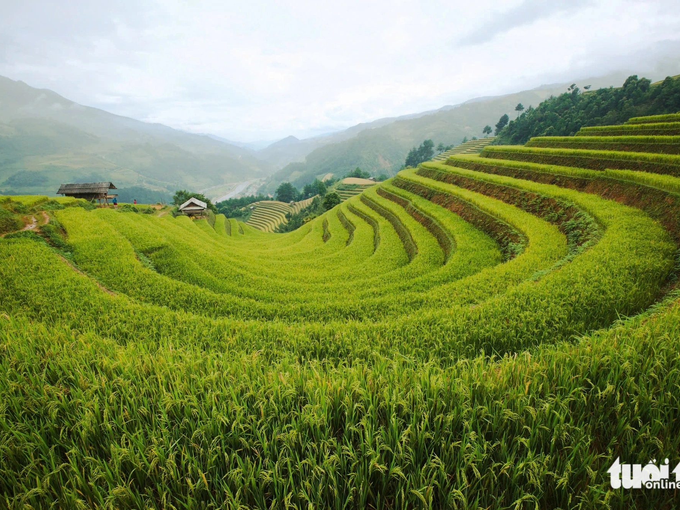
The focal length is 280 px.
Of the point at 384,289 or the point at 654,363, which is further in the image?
the point at 384,289

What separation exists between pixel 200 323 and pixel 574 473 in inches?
185

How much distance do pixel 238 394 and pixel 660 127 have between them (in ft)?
78.9

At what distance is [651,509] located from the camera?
59.7 inches

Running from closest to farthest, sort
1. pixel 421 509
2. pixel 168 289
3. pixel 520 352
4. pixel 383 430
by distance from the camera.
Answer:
pixel 421 509, pixel 383 430, pixel 520 352, pixel 168 289

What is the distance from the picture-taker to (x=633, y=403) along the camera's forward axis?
6.27 ft

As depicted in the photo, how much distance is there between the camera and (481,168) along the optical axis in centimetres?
1921

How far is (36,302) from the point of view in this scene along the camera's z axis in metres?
5.18

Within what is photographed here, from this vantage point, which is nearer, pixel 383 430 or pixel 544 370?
pixel 383 430

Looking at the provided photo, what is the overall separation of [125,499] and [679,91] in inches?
2045

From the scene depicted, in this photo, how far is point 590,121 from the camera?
123 ft

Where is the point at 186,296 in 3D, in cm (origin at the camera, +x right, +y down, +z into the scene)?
(-339, 93, 652)

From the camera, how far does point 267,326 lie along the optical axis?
449cm

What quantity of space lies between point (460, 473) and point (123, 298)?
20.7 ft

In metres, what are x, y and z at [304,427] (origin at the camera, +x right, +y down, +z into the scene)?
(-0.24, 1.20, 1.97)

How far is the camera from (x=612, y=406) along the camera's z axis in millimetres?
1973

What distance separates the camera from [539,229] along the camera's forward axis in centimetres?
900

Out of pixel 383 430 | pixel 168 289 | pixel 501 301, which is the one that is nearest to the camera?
pixel 383 430

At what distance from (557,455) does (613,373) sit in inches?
40.8

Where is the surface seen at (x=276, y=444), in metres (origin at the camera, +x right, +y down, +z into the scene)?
(-0.42, 1.26, 1.89)

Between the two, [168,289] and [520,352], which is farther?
[168,289]

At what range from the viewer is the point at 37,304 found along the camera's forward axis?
515 cm

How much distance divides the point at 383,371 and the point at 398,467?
1.00 m
